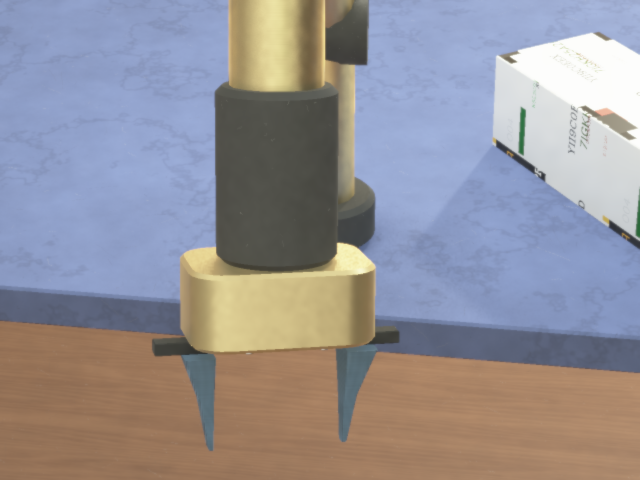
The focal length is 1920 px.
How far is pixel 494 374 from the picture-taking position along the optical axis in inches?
100.65

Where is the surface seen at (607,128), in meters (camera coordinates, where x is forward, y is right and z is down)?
(1.407, 0.210, -0.082)

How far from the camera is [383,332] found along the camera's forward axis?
0.891 metres

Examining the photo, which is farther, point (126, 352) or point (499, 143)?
point (126, 352)

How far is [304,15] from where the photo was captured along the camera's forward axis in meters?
0.836

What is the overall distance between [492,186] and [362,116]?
0.526 ft

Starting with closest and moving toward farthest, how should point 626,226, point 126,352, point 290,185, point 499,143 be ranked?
point 290,185, point 626,226, point 499,143, point 126,352

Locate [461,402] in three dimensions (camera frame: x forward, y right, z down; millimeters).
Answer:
(2500, 184, 211)

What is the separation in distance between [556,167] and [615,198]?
76mm

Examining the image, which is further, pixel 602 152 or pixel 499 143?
pixel 499 143

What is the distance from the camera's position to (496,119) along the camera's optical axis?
1.544m

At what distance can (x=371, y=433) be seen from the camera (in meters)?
2.440

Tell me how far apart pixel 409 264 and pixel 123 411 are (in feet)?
3.795

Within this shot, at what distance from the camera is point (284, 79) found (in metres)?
0.838

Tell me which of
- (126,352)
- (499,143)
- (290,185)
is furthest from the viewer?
(126,352)

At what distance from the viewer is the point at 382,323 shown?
4.369 feet

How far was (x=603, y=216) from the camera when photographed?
144.0cm

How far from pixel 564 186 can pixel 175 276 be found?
315mm

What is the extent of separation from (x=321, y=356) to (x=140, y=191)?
3.709ft

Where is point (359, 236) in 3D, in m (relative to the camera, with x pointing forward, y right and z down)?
(1.403, 0.029, -0.003)

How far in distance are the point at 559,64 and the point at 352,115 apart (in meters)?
0.214

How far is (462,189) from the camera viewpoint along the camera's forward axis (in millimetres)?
1493
